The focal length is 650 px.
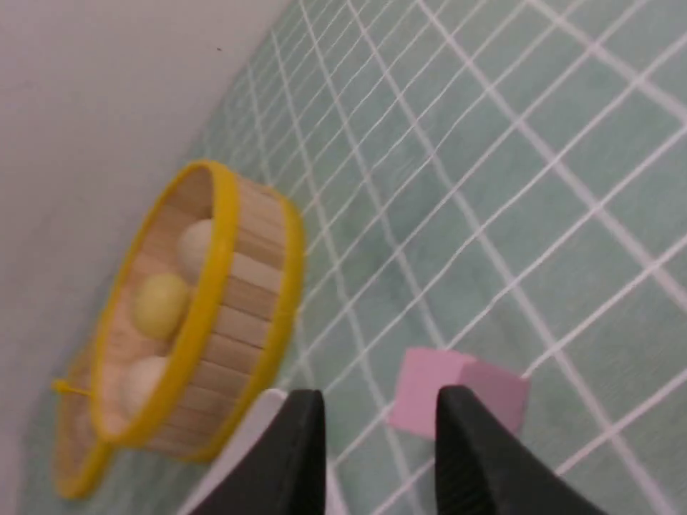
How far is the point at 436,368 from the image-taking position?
244 mm

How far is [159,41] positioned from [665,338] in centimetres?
67.6

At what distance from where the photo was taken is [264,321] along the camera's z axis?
42.2cm

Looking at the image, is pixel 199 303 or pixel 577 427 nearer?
pixel 577 427

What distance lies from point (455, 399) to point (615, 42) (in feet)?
0.784

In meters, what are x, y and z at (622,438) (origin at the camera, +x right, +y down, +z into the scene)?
(0.091, 0.059, 0.210)

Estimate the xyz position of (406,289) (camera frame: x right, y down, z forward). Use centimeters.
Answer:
(3.3, 1.7, 34.1)

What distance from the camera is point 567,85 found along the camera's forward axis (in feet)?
0.989

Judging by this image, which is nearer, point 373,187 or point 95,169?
point 373,187

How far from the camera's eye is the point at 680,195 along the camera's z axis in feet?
0.752

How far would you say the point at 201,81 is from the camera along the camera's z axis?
0.782m

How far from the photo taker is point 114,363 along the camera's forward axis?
55.7 cm

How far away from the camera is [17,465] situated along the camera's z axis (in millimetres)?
1056

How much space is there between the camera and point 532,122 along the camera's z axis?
0.311m

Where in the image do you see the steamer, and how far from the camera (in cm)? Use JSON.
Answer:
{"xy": [237, 300], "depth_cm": 41.3}

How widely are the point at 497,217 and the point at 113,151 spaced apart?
642 millimetres

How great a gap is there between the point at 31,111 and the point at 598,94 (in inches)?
27.10

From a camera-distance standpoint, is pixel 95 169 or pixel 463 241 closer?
pixel 463 241
